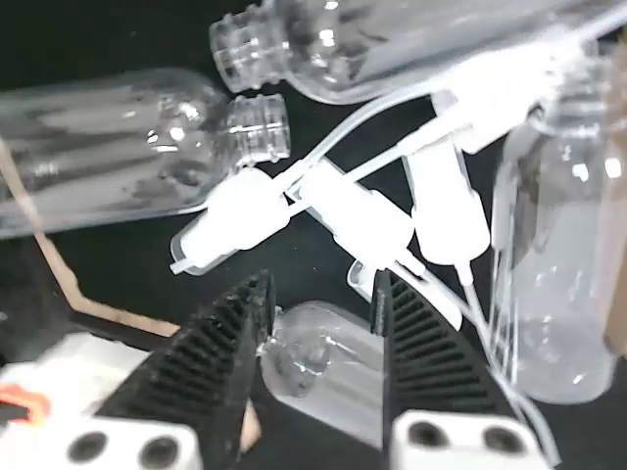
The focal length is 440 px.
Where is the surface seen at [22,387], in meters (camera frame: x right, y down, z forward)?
(-0.114, 0.063, 0.179)

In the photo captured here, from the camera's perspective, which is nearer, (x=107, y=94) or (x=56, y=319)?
(x=107, y=94)

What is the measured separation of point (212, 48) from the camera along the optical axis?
0.14 meters

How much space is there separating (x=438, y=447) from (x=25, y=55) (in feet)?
0.52

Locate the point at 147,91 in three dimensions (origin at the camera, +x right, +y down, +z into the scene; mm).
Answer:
(-50, -44, 140)

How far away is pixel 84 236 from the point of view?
0.554 ft

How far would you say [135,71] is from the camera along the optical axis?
5.62 inches

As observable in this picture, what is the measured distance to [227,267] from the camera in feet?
0.57

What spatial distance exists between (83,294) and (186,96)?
0.311 ft

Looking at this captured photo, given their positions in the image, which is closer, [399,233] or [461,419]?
[461,419]

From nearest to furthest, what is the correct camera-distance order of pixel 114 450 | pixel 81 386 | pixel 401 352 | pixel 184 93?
pixel 114 450, pixel 401 352, pixel 184 93, pixel 81 386

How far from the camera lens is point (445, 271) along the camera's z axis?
0.561ft

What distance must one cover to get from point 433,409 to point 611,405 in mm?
180

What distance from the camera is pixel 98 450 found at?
7.4cm

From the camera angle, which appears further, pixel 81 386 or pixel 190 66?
pixel 81 386

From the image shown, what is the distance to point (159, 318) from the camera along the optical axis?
0.19 metres

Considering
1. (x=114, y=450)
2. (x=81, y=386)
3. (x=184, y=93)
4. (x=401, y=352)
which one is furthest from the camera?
(x=81, y=386)

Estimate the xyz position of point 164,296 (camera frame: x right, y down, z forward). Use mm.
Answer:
(-58, 26, 181)

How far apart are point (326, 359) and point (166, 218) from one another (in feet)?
0.29

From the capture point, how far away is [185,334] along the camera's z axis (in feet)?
0.34

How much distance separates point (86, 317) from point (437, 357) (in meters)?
0.15

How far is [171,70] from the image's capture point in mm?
142

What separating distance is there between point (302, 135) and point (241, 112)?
0.86 inches
